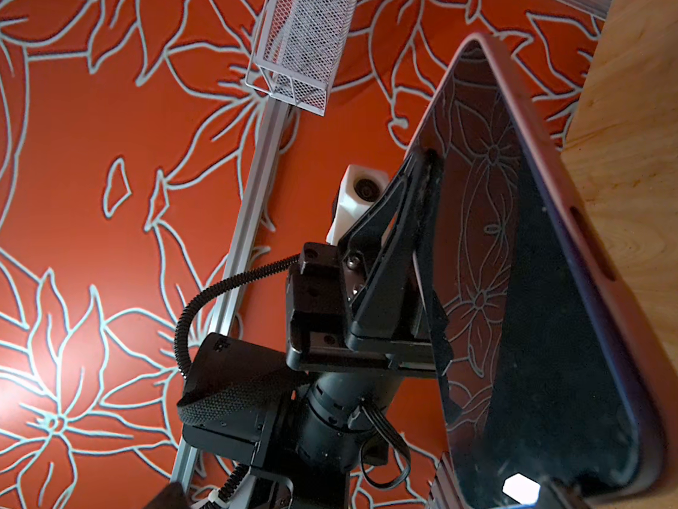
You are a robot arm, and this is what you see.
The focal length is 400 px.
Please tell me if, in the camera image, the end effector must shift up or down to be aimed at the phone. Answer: up
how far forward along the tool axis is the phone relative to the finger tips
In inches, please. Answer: 0.5
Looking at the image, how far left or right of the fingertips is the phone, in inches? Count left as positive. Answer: -1.9
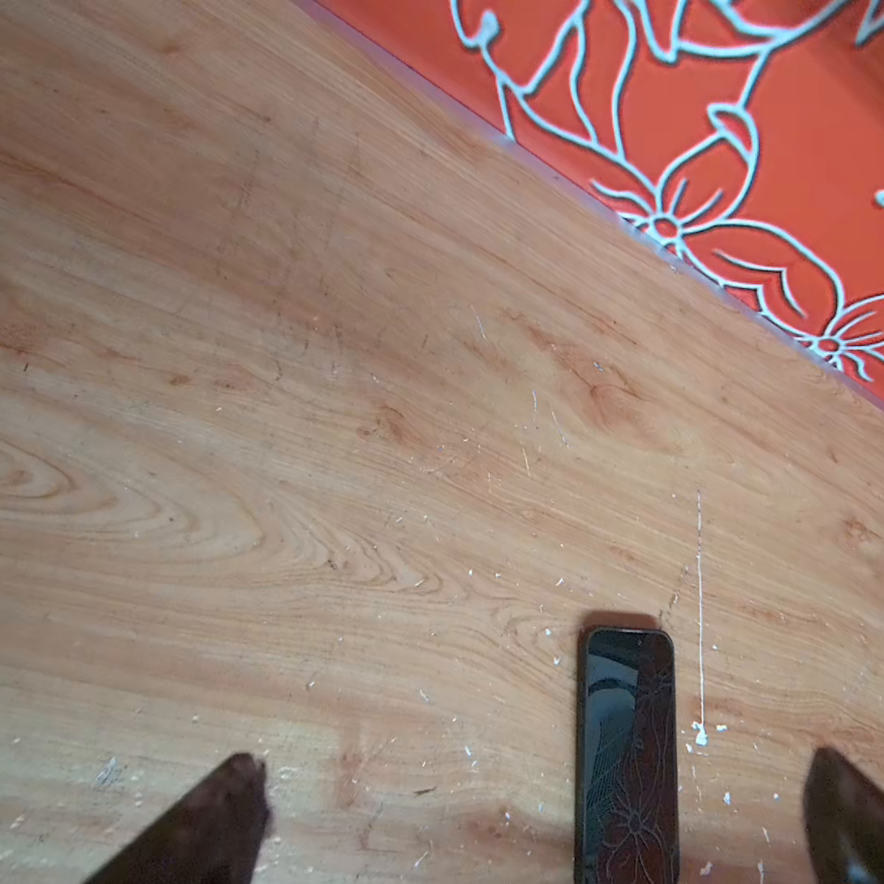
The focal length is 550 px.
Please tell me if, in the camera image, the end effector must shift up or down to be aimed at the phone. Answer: down
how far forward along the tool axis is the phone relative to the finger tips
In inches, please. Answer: 6.0
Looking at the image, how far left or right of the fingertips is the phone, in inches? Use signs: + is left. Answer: -2.6
